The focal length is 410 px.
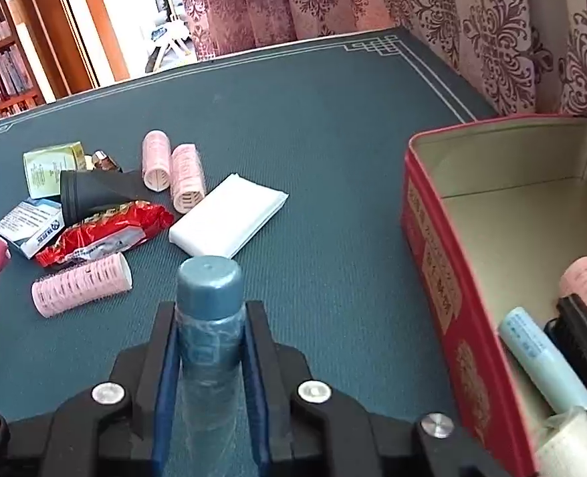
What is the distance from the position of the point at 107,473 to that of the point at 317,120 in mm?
378

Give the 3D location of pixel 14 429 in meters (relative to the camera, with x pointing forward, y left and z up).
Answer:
(0.063, 0.054, -0.041)

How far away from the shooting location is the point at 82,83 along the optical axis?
5.139ft

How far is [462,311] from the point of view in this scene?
171 mm

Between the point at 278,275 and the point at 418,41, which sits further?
the point at 418,41

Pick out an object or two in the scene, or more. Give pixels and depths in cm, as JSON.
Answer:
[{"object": "blue-grey tube", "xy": [210, 322], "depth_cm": 10.0}, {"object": "red tin", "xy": [437, 261], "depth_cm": 20.5}, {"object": "white tissue pack", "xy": [230, 215], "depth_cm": 28.7}, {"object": "red snack packet", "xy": [106, 238], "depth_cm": 28.1}, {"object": "pink hair roller", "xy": [83, 285], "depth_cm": 24.9}, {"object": "black cup", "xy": [96, 188], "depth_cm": 30.5}]

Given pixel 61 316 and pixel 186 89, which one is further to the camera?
pixel 186 89

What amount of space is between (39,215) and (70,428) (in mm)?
303

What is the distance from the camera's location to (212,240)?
0.274 metres

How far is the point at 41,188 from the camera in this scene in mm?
328

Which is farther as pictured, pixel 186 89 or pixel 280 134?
pixel 186 89

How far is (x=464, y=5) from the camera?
0.352 metres

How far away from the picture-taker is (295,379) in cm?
8.9

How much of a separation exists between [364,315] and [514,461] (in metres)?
0.128

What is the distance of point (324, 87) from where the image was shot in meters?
0.449

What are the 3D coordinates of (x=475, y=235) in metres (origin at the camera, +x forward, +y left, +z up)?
(0.254, -0.122, 0.000)

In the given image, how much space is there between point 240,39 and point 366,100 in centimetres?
47.5

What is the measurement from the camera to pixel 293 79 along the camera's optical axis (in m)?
0.480
